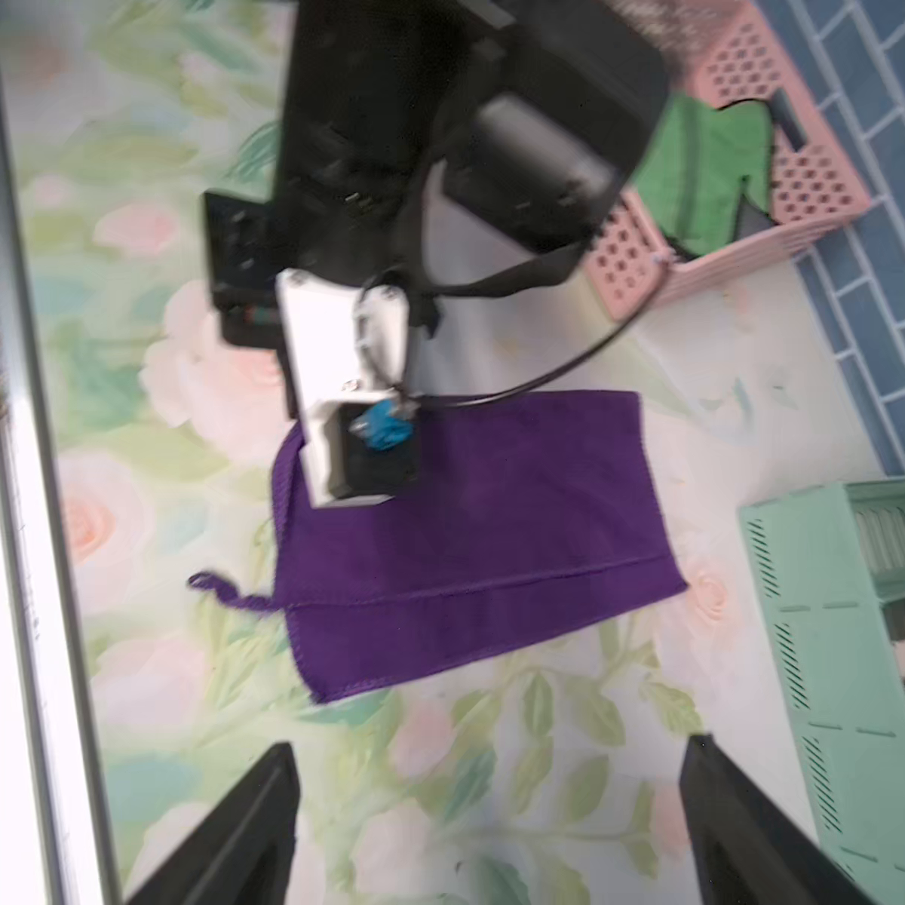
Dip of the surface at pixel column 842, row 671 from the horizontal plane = 89°
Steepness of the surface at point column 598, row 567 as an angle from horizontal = 2°
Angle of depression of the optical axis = 63°
